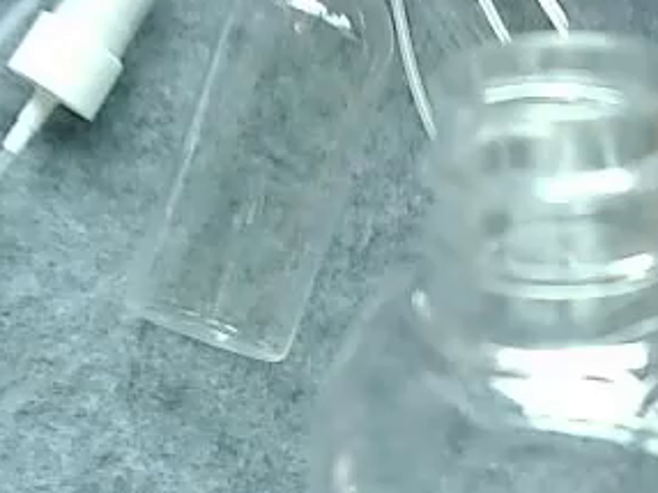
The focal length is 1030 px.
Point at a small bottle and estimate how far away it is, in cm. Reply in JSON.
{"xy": [231, 261], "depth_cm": 28.0}
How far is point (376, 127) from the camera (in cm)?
28.0
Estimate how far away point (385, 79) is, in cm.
28.0
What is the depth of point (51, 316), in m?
0.28
